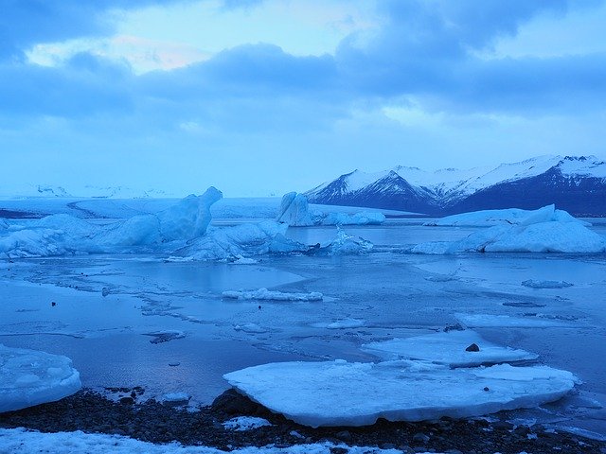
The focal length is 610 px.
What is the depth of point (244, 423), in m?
4.086
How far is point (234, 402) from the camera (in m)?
4.375
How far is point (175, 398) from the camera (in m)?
4.672
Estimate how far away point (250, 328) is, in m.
7.342
